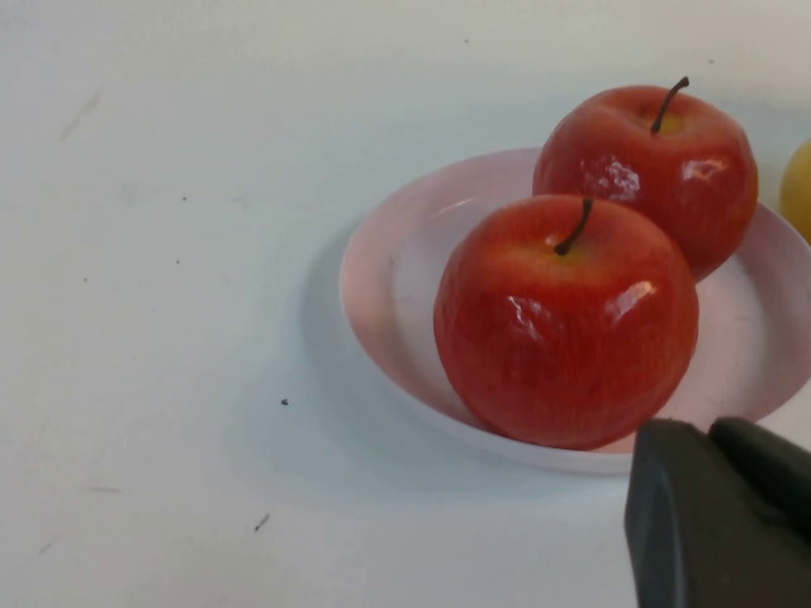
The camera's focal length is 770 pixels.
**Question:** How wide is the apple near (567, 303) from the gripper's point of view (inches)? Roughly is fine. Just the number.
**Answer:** 3

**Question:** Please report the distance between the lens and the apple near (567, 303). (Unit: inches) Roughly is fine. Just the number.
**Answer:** 8

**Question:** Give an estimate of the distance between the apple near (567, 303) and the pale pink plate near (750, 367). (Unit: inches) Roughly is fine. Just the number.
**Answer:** 4

